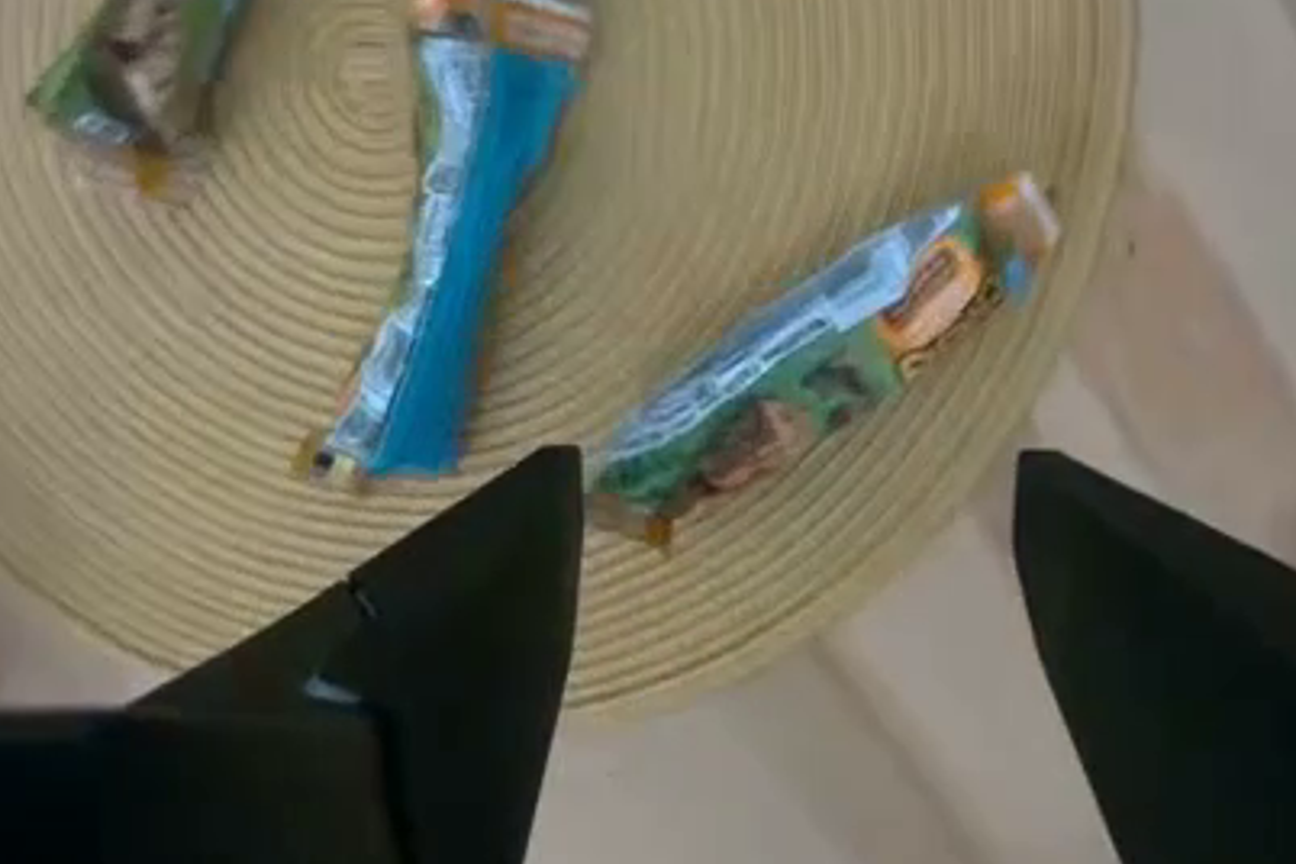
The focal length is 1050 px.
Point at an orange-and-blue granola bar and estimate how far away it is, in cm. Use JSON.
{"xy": [817, 353], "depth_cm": 24.5}
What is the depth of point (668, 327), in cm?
26.8
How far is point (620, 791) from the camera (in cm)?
29.4
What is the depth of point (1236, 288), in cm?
26.0
